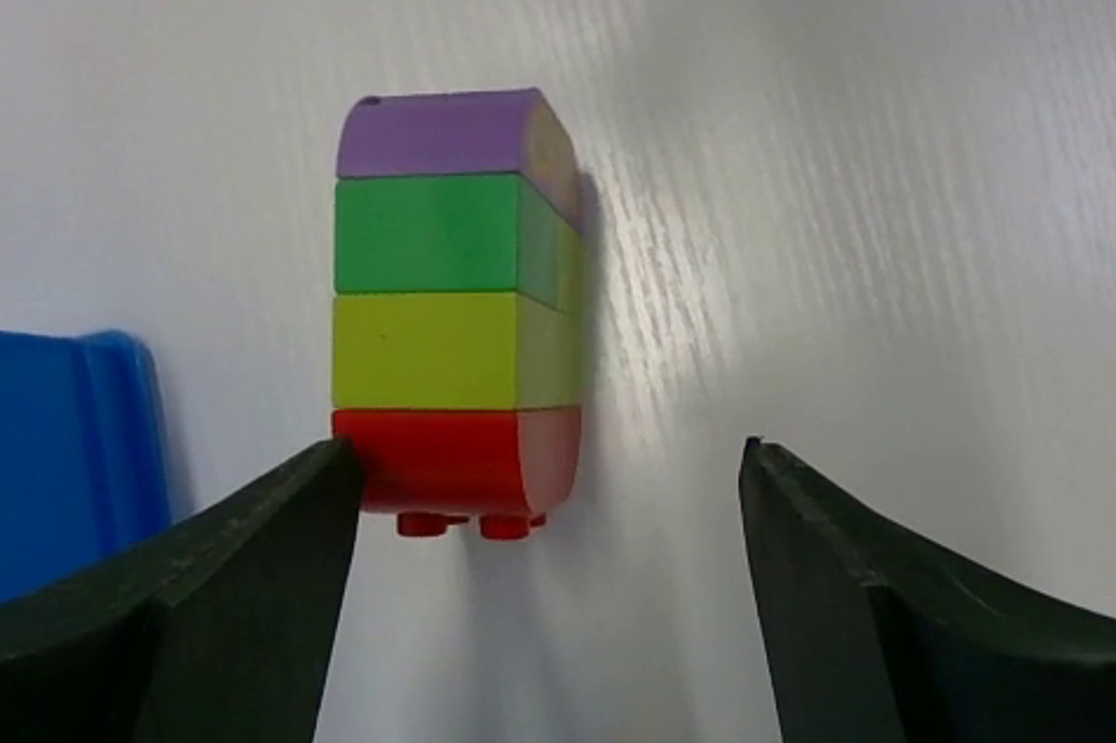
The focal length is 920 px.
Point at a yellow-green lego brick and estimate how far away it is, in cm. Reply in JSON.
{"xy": [420, 348], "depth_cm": 14.9}
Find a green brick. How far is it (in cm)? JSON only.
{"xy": [451, 230], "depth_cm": 14.9}
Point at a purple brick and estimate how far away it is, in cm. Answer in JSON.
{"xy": [451, 132], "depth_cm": 15.2}
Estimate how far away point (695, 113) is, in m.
0.205
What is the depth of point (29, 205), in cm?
23.1
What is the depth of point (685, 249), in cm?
20.5
